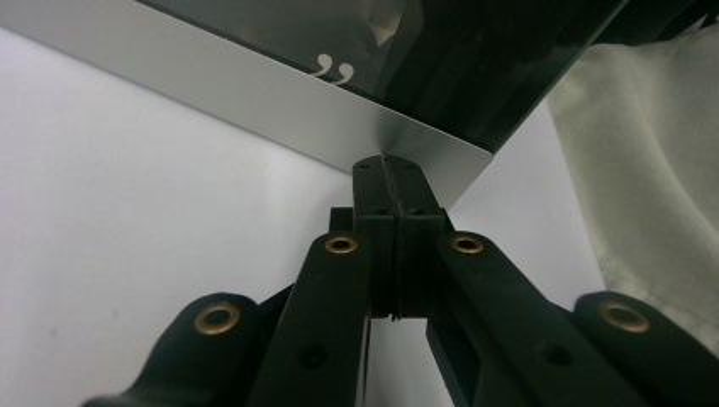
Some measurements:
How far is the spot at pixel (144, 65) from where the picture was taken? No need to be exact. -> Roughly 102 mm.
How much distance separates the camera from the spot at pixel (641, 224)? No need to be exact. -> Roughly 156 mm.
For the log: distance between the spot at pixel (641, 224) and the spot at pixel (373, 168)? No need to be exact. -> Roughly 132 mm.
Work out whether the spot at pixel (206, 355) or the spot at pixel (373, 168) is the more distant one. -> The spot at pixel (373, 168).
How far off is the spot at pixel (200, 263) from whoever took this picture? No need to be exact. -> Roughly 99 mm.
How far into the scene is the spot at pixel (82, 158), counting from the camera? No need to be exact. -> Roughly 104 mm.
Give the 3D distance separating the spot at pixel (200, 263) and the spot at pixel (144, 65). No need to be exact. -> Roughly 57 mm.
What distance separates the spot at pixel (206, 355) from the spot at pixel (82, 158)? No need to be exact. -> Roughly 84 mm.
